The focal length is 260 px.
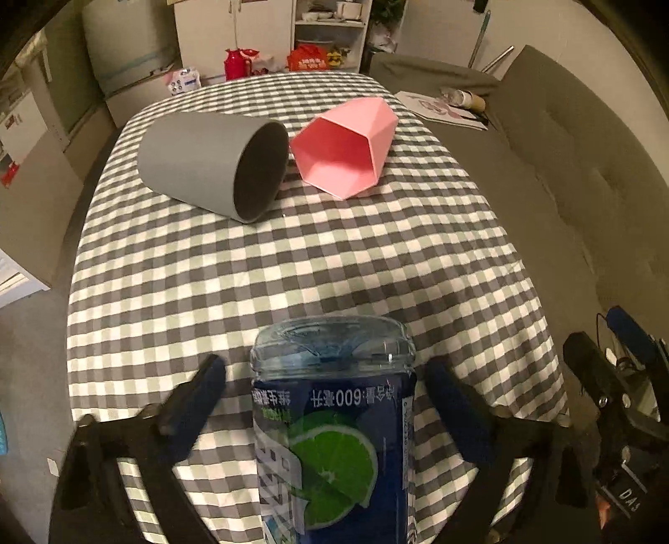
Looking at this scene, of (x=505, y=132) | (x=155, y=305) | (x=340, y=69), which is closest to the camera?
(x=155, y=305)

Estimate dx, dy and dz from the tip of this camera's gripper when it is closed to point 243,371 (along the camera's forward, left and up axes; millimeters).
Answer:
(5, 46, -14)

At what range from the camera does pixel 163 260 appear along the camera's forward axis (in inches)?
6.23

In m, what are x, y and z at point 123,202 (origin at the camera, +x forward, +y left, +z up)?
(0.177, 0.190, 0.079)

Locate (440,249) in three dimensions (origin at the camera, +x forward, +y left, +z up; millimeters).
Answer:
(178, -86, 28)

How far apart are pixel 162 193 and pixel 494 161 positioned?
83.5 centimetres

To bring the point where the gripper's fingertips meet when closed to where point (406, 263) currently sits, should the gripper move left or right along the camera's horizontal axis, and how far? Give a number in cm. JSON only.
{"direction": "right", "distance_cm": 5.7}

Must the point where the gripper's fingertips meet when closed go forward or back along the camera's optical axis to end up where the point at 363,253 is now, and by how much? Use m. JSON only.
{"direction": "forward", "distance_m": 0.043}

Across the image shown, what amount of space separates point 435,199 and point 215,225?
0.181 m

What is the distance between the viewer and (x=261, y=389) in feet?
0.266

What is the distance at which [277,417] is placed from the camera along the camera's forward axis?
74 mm

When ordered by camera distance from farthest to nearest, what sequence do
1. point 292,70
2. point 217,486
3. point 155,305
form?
point 292,70 → point 155,305 → point 217,486

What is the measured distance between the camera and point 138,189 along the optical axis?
0.185 metres

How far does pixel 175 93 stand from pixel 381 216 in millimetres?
1692

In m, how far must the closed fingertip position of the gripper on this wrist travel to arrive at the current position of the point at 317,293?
0.041

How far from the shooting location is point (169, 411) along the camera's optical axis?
0.067 meters

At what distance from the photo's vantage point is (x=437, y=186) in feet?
0.687

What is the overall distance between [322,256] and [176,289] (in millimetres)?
101

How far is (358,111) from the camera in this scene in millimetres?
154

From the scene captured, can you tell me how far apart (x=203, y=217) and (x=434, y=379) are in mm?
185

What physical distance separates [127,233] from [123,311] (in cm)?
7.0

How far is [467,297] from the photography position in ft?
0.539

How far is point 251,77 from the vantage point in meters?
0.291

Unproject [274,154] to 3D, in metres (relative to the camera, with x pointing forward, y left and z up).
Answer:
(0.170, 0.038, 0.098)

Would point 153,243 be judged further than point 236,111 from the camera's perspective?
No

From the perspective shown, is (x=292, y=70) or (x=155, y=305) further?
(x=292, y=70)
